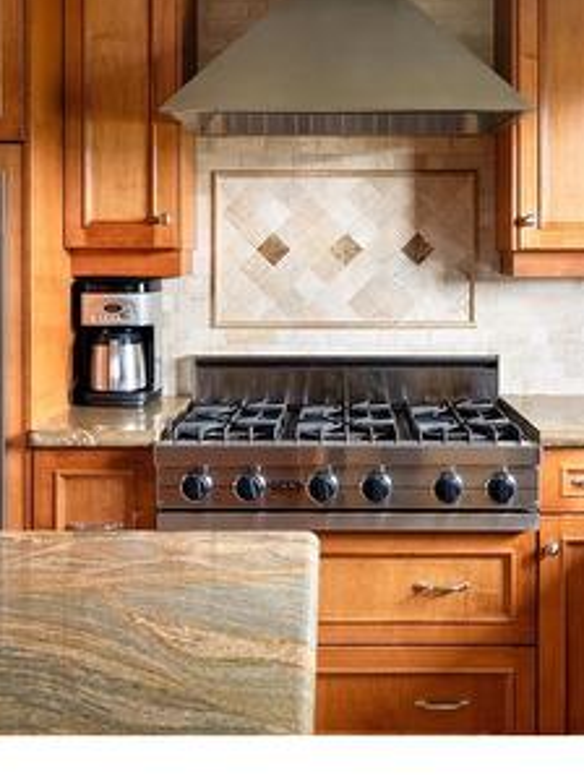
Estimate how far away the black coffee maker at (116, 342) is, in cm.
293.9
